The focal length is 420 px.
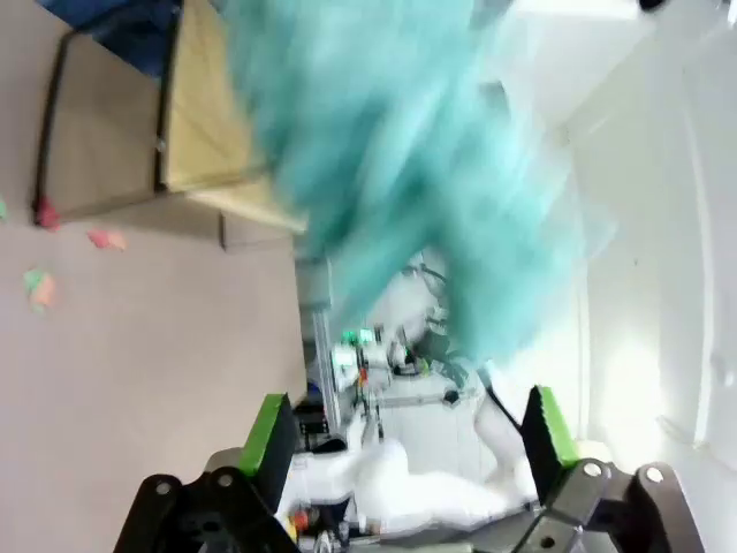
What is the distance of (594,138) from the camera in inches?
106.92

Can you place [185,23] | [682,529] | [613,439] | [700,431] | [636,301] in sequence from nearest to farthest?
1. [682,529]
2. [185,23]
3. [700,431]
4. [636,301]
5. [613,439]

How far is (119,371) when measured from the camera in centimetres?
39.6

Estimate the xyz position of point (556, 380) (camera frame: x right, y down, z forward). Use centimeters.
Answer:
(162.8, 84.6, 329.0)

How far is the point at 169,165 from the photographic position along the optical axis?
0.265 meters

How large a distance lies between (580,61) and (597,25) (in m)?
0.384

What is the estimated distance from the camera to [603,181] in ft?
8.892

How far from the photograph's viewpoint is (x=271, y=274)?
908 millimetres

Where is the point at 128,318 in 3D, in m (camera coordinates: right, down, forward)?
(-0.275, 0.041, 0.424)

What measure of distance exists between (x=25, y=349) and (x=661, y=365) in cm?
294.1

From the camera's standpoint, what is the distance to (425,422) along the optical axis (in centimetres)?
350.6

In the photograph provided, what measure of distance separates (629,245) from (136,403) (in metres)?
2.974

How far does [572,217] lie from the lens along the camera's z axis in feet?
10.825

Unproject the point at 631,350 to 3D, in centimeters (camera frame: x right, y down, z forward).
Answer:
(190.0, 49.1, 257.1)

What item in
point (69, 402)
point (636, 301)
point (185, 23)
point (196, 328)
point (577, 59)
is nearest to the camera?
point (185, 23)

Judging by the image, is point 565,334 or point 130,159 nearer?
point 130,159

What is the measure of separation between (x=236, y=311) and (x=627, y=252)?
2757mm

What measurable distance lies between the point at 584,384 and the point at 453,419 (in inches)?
47.62

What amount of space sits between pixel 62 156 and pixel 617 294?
10.714 ft

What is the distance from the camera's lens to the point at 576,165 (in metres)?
3.110

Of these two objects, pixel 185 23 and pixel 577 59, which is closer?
pixel 185 23

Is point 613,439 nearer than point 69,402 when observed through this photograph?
No

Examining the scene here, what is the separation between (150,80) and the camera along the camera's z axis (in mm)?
466
